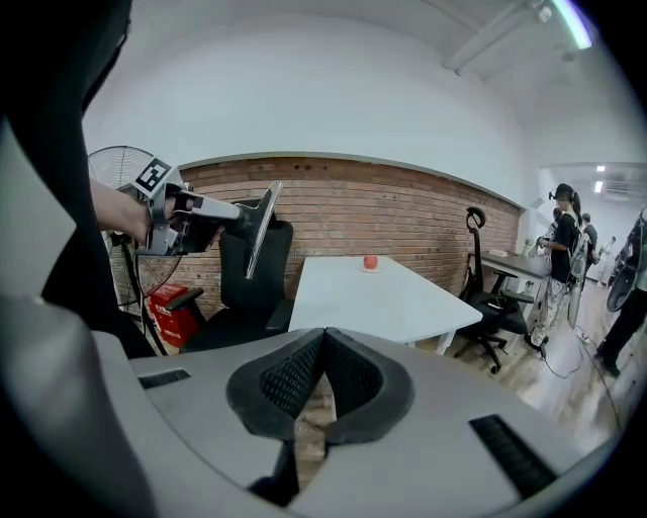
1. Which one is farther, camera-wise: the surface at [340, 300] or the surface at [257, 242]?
the surface at [340, 300]
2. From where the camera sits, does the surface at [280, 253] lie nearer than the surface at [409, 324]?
no
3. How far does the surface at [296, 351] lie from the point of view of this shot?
7.4 centimeters
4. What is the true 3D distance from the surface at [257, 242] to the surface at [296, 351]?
21.3 centimeters
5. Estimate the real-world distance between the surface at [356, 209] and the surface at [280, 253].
62.3 centimeters
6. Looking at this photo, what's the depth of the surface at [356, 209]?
108.7 centimeters
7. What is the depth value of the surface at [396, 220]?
113.8 centimeters
